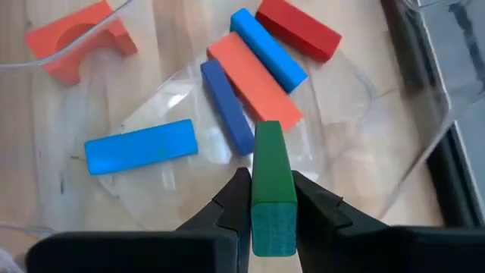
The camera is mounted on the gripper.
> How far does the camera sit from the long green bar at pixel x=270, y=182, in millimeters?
Depth: 86 mm.
